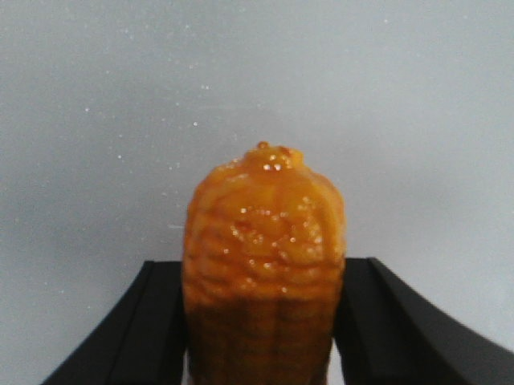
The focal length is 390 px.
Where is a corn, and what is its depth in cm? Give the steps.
Position in the image: (265, 245)
Endpoints: (183, 263), (344, 263)
Size in the image = 344 - 183 = 161 px
Actual size ≈ 3.8 cm
Distance = focal length × actual size / size in the image = 390 × 3.8 / 161 = 9.2 cm
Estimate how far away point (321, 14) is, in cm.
12.6
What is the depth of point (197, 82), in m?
0.13
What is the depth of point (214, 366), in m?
0.09
